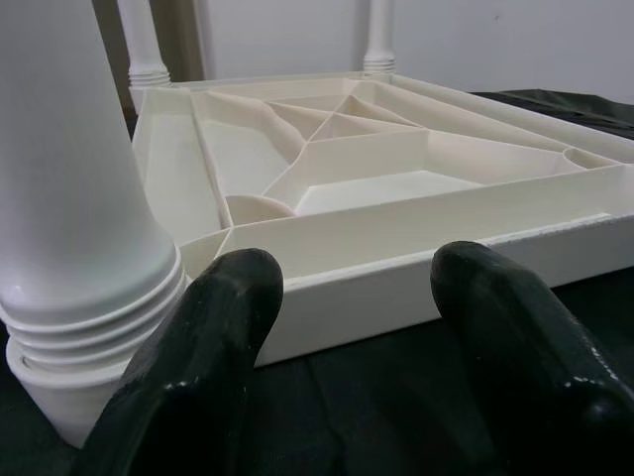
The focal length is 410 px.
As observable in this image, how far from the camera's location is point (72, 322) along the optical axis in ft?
0.313

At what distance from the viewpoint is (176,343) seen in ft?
0.196

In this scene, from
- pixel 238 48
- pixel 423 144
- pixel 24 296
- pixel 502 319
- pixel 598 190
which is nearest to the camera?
pixel 502 319

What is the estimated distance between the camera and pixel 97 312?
9.8 cm

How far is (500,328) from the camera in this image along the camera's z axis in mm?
70

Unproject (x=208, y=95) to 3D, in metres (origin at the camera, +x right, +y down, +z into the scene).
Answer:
(-0.119, -0.152, 0.429)

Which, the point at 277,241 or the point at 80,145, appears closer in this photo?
the point at 80,145

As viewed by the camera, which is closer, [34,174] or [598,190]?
[34,174]

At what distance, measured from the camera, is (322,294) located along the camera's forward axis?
0.424 feet

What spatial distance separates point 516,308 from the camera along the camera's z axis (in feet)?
0.221

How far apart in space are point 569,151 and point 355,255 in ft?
0.533

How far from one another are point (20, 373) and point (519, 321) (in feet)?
0.366

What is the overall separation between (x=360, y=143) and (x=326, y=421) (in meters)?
0.198

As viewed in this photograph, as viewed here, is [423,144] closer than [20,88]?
No

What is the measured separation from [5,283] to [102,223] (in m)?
0.024

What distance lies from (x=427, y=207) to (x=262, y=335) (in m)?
0.112

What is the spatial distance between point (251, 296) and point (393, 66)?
1.854 feet

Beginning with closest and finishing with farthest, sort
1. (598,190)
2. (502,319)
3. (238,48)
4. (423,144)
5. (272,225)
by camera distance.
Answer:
(502,319)
(272,225)
(598,190)
(423,144)
(238,48)

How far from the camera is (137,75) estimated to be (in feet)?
1.483

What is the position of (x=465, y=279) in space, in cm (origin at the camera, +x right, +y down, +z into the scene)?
(3.0, 0.9, 8.4)

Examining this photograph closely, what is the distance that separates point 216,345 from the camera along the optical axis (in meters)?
0.061

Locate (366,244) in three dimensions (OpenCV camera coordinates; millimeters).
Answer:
(19, 3, 169)

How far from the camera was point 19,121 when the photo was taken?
79mm
